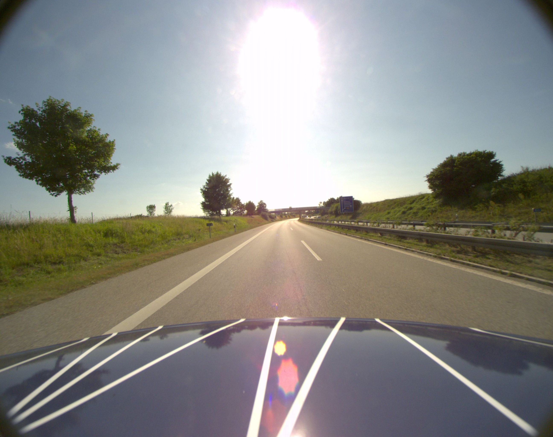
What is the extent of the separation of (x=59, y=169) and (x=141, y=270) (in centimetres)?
1096

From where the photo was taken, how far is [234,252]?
32.6 ft

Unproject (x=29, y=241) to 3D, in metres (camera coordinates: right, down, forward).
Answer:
(-10.33, 0.88, 8.08)

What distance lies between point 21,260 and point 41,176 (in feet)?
25.5

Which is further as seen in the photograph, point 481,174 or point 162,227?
point 481,174

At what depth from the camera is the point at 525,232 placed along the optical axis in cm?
570

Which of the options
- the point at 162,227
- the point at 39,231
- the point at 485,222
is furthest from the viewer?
the point at 485,222

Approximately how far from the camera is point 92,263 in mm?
8752

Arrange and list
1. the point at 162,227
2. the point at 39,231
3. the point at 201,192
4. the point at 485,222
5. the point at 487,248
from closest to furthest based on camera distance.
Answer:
1. the point at 487,248
2. the point at 39,231
3. the point at 162,227
4. the point at 485,222
5. the point at 201,192

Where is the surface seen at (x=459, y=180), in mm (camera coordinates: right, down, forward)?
(25753, -5705, 27564)

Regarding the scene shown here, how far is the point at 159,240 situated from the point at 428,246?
54.2 feet

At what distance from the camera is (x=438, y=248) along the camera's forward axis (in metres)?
7.96

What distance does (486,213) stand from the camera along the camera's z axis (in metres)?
22.5

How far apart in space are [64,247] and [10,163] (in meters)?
7.55

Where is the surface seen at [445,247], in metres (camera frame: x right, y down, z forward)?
(6.74, 1.07, 7.80)

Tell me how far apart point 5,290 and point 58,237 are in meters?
4.39

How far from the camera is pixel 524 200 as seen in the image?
20.0m

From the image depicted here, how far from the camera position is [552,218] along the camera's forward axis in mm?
16290

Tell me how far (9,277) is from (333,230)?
20919 mm

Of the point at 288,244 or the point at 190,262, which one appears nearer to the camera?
the point at 190,262

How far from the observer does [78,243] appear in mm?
9655

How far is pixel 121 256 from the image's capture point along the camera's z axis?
10467 millimetres

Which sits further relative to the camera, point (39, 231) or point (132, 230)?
point (132, 230)
